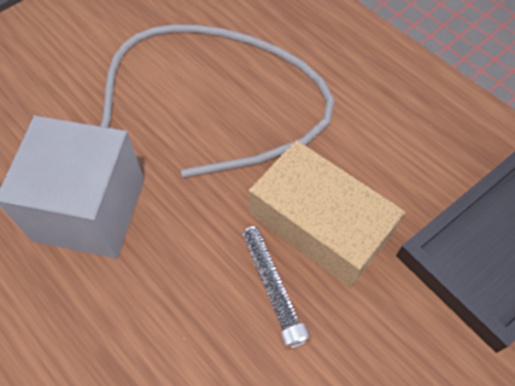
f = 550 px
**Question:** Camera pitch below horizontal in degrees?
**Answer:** ~61 deg.

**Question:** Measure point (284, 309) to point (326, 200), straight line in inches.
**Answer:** ~2.4 inches.

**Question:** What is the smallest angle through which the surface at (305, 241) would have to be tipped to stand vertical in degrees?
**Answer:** ~0 deg.

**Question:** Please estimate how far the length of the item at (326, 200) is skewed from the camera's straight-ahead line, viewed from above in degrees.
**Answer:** ~52 deg.

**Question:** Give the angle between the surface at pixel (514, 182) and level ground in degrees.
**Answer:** ~0 deg.

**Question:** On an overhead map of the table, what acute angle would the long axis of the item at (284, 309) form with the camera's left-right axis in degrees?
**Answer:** ~68 deg.

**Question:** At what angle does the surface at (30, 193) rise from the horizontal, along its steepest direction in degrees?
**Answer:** ~0 deg.

